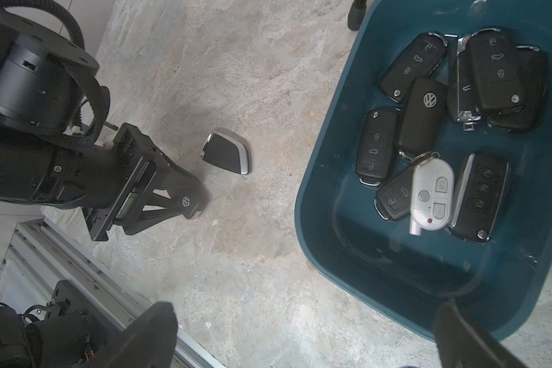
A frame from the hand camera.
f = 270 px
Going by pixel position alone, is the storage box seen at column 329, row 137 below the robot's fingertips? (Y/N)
N
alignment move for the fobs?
right: 4.1 inches; up: 0.4 inches
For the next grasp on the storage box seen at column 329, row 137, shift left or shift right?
right
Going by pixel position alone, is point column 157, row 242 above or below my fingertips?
above
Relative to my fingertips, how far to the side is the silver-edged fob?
left: 3.9 inches
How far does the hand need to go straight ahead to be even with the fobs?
about 6.8 inches
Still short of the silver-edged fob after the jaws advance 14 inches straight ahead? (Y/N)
N
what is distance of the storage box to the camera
about 9.5 inches
